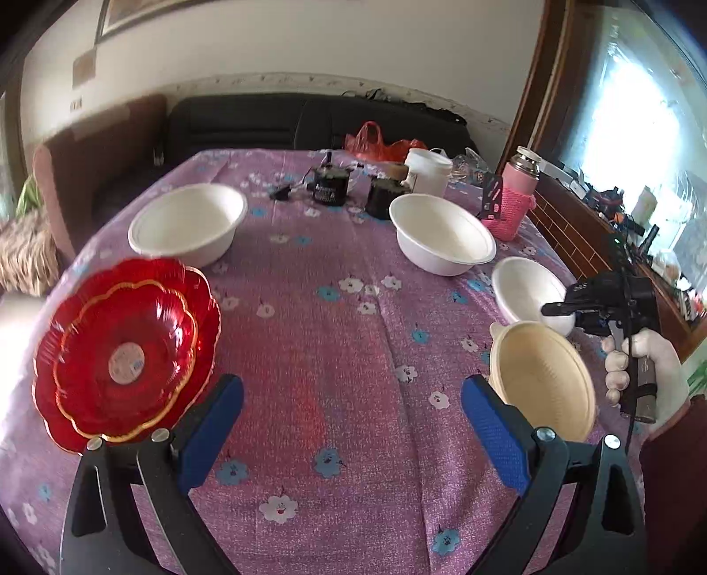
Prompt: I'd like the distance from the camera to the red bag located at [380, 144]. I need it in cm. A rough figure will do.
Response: about 100 centimeters

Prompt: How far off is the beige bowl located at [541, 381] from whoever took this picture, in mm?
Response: about 228 millimeters

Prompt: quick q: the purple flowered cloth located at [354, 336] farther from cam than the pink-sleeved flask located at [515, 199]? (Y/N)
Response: N

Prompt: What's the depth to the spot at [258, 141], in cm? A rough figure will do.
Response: about 120 centimeters

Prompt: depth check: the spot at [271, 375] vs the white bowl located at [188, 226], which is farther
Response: the white bowl located at [188, 226]

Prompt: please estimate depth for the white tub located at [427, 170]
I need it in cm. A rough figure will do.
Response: about 40 centimeters

